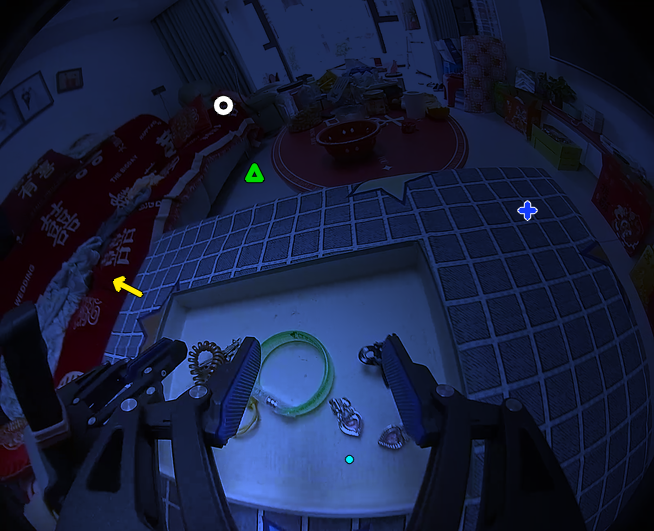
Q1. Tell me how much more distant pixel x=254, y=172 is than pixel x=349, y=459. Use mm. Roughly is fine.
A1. 1631 mm behind.

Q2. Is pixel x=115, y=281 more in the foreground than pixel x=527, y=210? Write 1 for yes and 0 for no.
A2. 0

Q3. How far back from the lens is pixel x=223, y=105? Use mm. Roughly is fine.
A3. Estimated at 1558 mm.

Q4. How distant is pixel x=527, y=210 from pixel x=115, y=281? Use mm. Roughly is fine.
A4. Straight line: 1150 mm.

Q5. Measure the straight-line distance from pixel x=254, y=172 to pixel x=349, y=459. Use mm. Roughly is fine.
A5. Looks like 1971 mm.

